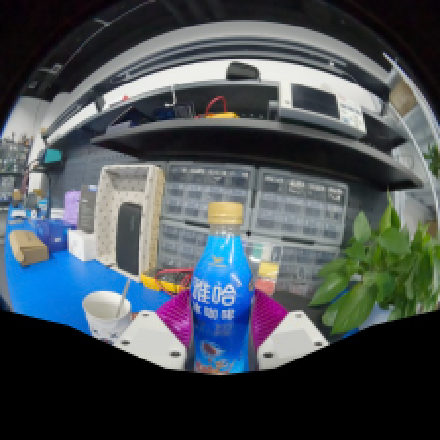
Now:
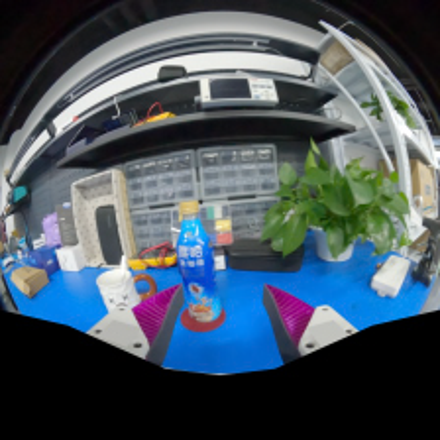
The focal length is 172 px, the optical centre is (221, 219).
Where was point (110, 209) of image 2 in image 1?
[138, 210]
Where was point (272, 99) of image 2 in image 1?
[360, 127]
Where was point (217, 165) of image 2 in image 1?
[279, 194]
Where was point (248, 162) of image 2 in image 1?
[316, 199]
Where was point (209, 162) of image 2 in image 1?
[270, 187]
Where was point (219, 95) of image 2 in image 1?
[301, 105]
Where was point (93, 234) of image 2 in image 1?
[113, 229]
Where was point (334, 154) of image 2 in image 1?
[396, 208]
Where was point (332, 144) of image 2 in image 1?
[395, 196]
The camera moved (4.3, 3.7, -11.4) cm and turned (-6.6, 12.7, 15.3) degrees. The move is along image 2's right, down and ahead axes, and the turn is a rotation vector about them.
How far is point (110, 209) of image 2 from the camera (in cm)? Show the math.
Match in image 1: (138, 210)
Lens distortion: too large to triangulate
Depth by eye ≈ 49.6 cm
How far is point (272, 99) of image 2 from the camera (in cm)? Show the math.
Match in image 1: (360, 127)
Lens distortion: too large to triangulate
Depth by eye ≈ 36.8 cm
